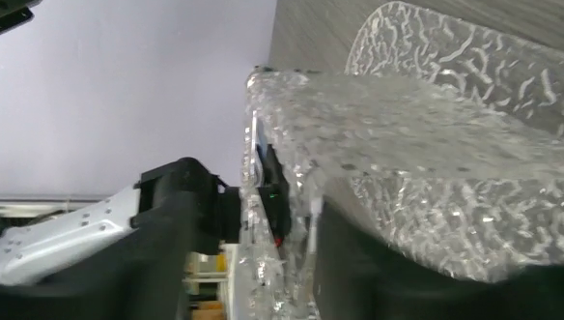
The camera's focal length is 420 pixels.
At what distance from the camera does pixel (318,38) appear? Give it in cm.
38.0 cm.
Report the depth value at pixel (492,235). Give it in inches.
6.2 in.
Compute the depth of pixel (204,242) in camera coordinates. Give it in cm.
41.1 cm.
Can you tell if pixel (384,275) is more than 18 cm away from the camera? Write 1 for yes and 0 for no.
0
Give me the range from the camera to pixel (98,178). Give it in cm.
75.6 cm.
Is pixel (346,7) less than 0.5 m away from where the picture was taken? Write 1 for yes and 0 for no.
1
